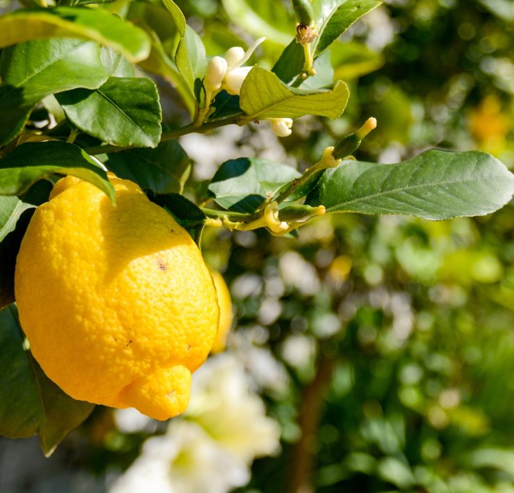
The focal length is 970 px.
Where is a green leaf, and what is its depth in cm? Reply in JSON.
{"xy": [288, 98], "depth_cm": 36.4}
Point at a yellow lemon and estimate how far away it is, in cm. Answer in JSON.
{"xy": [114, 298], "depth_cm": 35.1}
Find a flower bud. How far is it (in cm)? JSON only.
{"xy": [214, 73], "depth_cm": 38.1}
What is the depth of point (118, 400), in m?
0.37
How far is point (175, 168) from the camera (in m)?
0.47
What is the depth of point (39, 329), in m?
0.35
